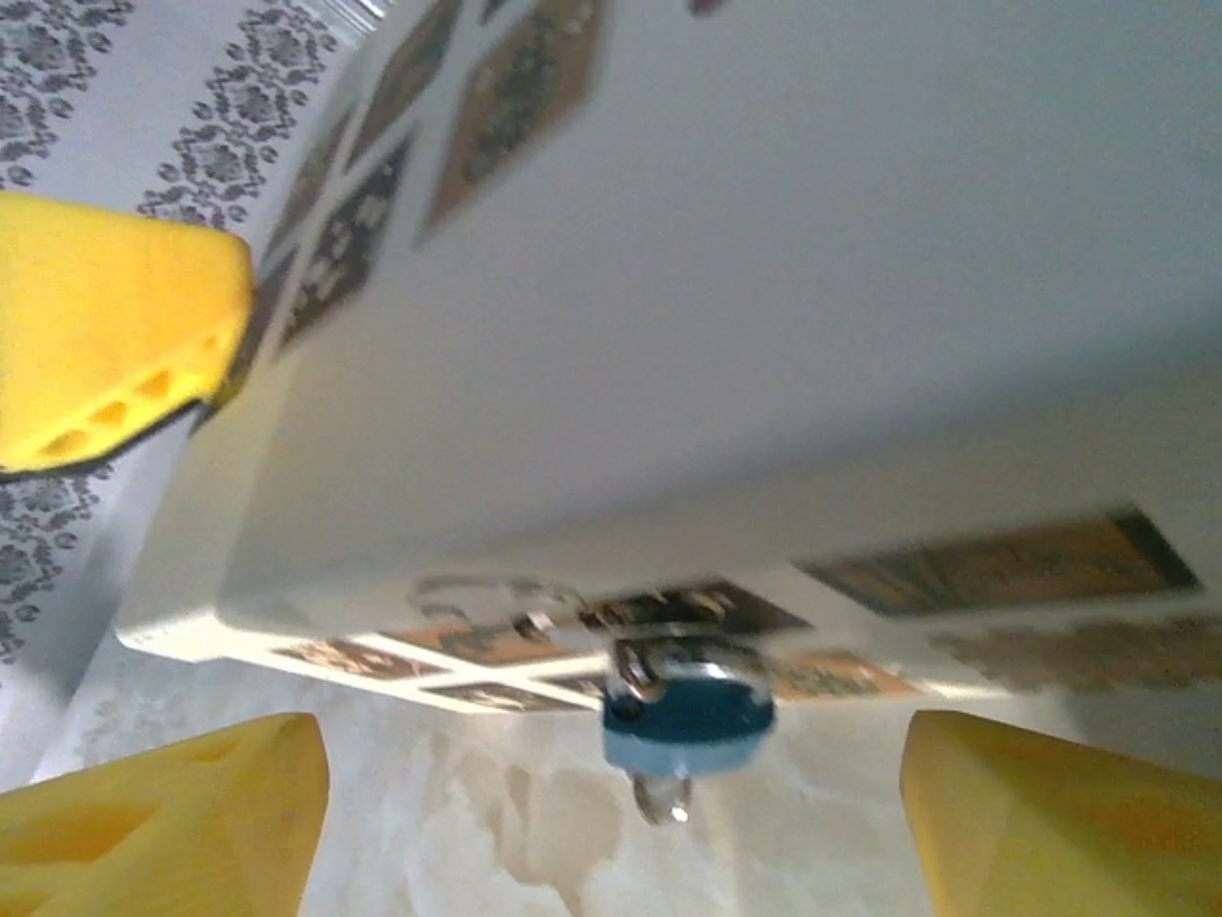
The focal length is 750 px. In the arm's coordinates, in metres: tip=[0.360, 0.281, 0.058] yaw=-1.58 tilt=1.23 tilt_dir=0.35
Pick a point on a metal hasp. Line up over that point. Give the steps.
Metal hasp: at (690, 711)
Where the gripper would land: (817, 805)
Error right in the picture ≈ 0.010 m (as if seen from straight overhead; perspective puts the point's pixel left of the landing spot)
Error up in the picture ≈ 0.002 m
Picture right, in the arm's axes = (cos(yaw), sin(yaw)) = (cos(-1.58), sin(-1.58)) = (-0.009, -1.000)
Picture up, in the arm's axes = (-sin(yaw), cos(yaw)) = (1.000, -0.009)
Move = error right × picture right + error up × picture up = 0.010 × (-0.009, -1.000) + 0.002 × (1.000, -0.009) = (0.002, -0.010) m
New position = tip + move = (0.360, 0.281) + (0.002, -0.010) = (0.362, 0.271) m
Length of the move = √(0.002² + (-0.010)²) = 0.010 m
Lined up to begin with (within 0.02 m)? 0.010 < 0.02, so yes
